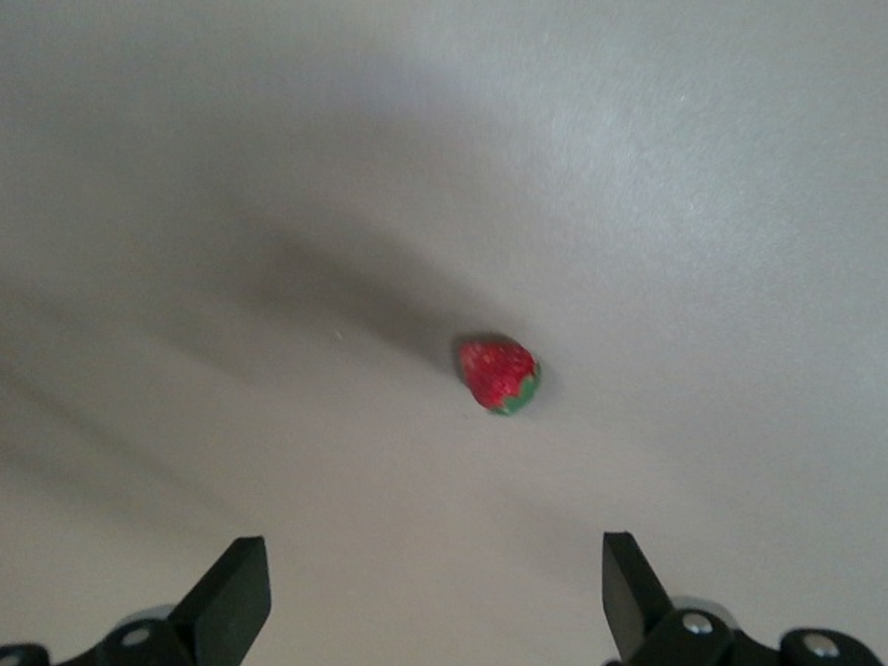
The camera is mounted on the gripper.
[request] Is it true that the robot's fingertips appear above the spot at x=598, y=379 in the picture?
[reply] no
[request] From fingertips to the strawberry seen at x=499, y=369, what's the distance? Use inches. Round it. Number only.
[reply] 4
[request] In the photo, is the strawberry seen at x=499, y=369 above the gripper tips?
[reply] yes
